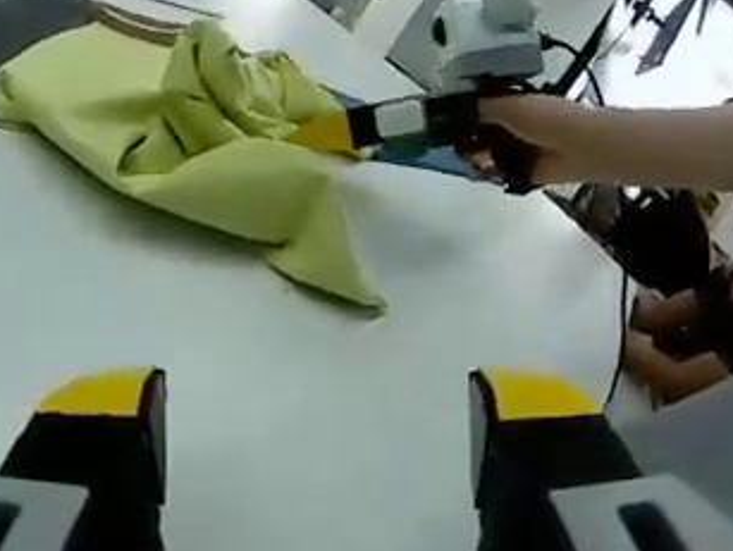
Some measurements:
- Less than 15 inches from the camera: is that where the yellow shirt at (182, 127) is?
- Yes.
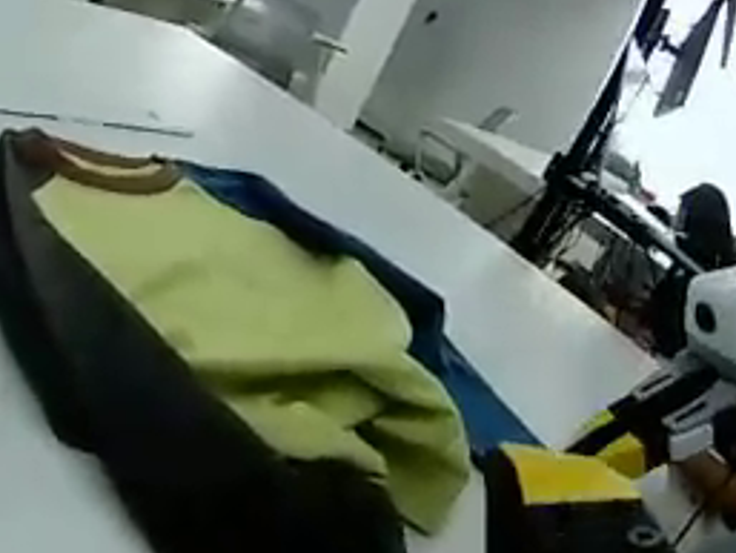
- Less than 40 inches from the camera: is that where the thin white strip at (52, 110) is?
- Yes.
